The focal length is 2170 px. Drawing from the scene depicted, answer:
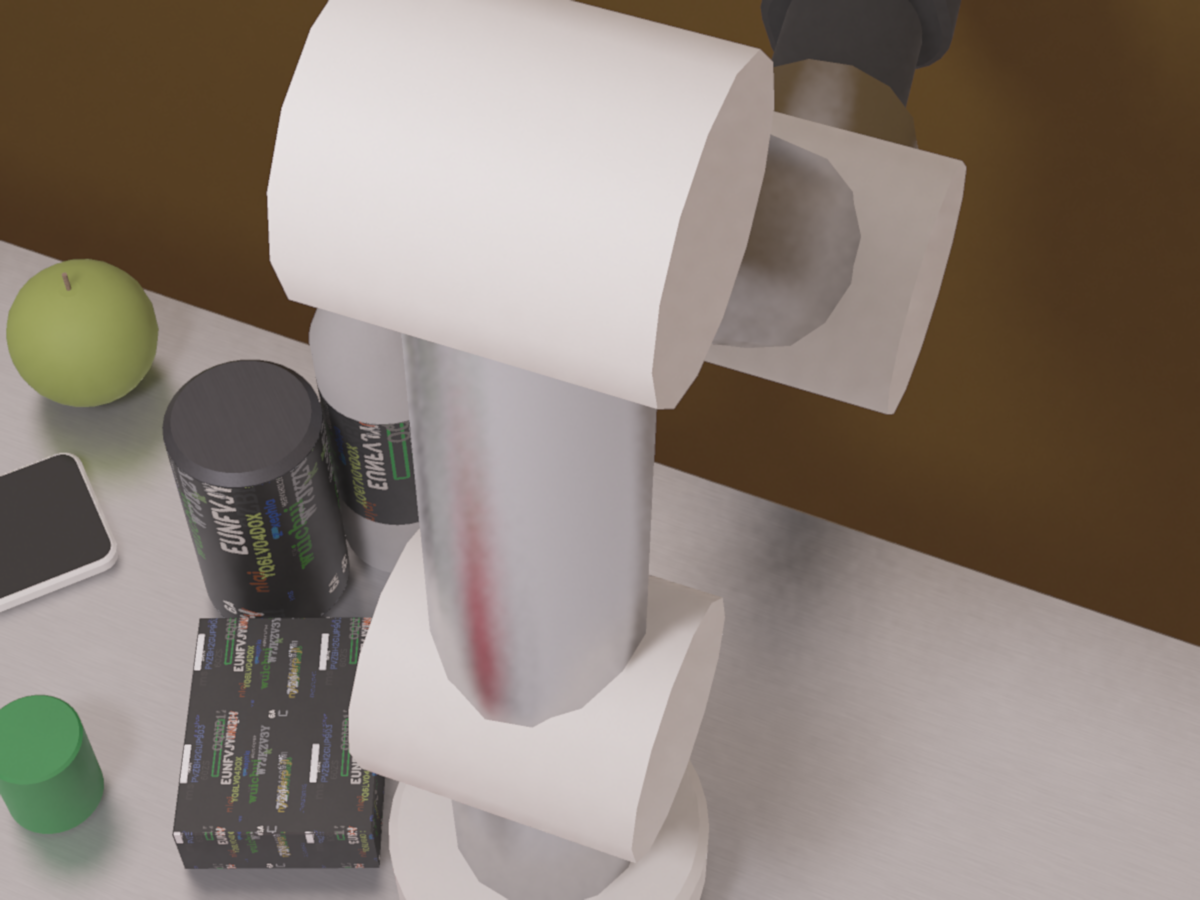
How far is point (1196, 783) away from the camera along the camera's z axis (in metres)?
0.928

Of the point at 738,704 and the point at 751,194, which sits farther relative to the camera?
the point at 738,704

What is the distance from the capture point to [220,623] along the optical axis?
940mm

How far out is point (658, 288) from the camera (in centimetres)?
53.7

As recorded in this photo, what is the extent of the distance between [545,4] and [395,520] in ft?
1.385

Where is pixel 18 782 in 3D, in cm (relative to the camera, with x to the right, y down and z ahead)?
(-23.6, 13.5, 88.0)

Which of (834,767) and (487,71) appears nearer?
(487,71)

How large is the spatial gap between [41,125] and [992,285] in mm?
723

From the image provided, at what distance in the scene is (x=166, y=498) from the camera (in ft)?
3.344

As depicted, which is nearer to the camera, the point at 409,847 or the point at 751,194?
the point at 751,194

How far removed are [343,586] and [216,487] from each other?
4.65 inches

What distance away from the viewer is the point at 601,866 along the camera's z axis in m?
0.844

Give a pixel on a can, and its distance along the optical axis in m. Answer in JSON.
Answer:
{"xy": [258, 490], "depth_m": 0.883}

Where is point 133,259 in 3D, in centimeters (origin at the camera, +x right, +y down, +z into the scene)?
(-36.4, -14.9, 169.5)

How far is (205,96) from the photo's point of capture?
1.496m

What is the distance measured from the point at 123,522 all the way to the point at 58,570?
0.041m

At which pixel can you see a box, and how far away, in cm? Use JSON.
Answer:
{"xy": [275, 749], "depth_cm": 90.3}

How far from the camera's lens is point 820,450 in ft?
5.004

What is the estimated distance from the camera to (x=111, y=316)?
1008mm
